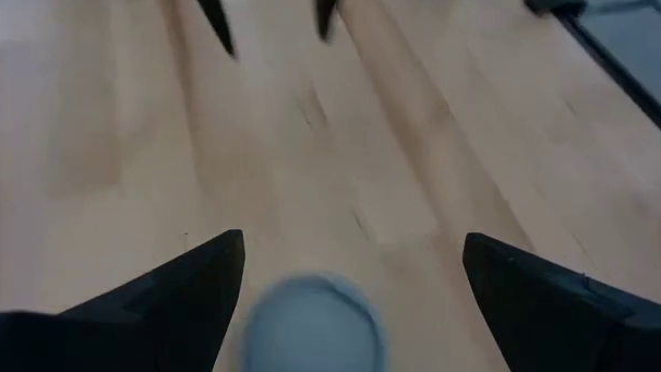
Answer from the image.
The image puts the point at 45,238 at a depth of 19.6 centimetres.
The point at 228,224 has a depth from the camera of 20.9 centimetres.
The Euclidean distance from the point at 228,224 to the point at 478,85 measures 21.7 centimetres.
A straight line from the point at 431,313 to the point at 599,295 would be 13.6 centimetres long.
